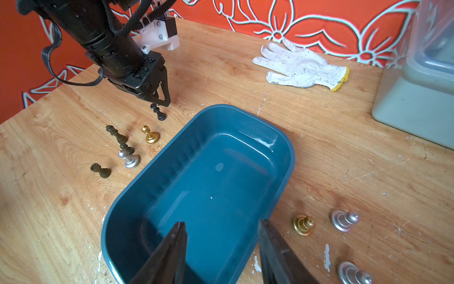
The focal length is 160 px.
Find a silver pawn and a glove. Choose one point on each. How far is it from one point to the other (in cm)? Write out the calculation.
Silver pawn: pixel (131, 159), depth ≈ 30.1 cm
Glove: pixel (306, 70), depth ≈ 37.2 cm
Difference across the image ≈ 41.3 cm
Depth difference = 37.2 - 30.1 = 7.1 cm
Total distance = sqrt(difference across the image^2 + depth difference^2) = sqrt(41.3^2 + 7.1^2) = 41.9 cm
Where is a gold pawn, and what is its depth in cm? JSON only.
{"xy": [152, 138], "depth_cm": 32.5}
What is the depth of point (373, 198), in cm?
23.3
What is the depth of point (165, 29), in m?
0.258
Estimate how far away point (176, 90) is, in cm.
41.1
